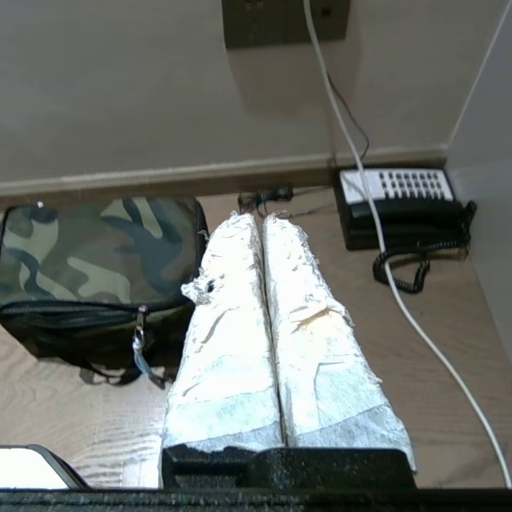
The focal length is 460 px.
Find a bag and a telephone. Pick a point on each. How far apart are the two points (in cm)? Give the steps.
Bag: pixel (92, 262), depth ≈ 65.1 cm
Telephone: pixel (424, 217), depth ≈ 77.7 cm
Gap in the image plane ≈ 53.3 cm
Depth gap = 77.7 - 65.1 = 12.6 cm
Distance = sqrt(gap in the image plane^2 + depth gap^2) = sqrt(53.3^2 + 12.6^2) = 54.8 cm
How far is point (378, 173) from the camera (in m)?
0.852
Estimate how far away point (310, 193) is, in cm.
90.3
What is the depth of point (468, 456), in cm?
63.2
